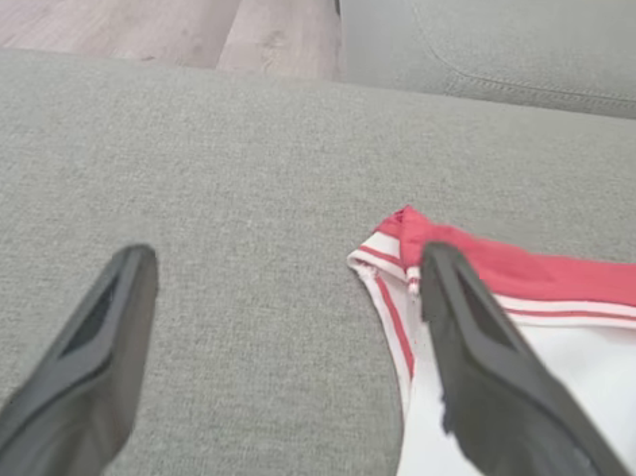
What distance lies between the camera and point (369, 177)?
0.344 meters

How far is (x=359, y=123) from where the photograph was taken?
0.406m

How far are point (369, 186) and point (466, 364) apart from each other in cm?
25.7

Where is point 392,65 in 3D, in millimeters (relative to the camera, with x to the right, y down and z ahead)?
(87, -204, 773)

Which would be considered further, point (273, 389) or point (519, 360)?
point (273, 389)

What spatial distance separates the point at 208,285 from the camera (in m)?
0.263

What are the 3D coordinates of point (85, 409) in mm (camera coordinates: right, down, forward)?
(-27, 20, 75)

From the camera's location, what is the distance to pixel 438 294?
98 millimetres

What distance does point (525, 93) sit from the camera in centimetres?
63.8

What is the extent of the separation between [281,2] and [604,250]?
5.612 feet

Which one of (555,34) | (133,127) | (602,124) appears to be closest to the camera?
(133,127)

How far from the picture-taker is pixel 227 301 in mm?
257

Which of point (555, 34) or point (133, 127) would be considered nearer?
point (133, 127)

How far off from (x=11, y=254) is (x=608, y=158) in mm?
336

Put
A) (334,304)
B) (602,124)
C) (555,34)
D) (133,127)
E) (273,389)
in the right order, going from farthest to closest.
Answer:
(555,34) > (602,124) > (133,127) > (334,304) > (273,389)

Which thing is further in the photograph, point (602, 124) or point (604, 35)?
point (604, 35)

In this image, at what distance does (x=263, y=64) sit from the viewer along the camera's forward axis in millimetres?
1461

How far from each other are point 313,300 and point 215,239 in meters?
0.054

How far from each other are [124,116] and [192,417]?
0.217m

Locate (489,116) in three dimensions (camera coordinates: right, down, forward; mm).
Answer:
(116, -83, 450)

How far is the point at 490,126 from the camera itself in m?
0.433

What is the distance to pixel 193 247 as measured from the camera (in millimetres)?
280

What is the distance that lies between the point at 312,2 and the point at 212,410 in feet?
6.050
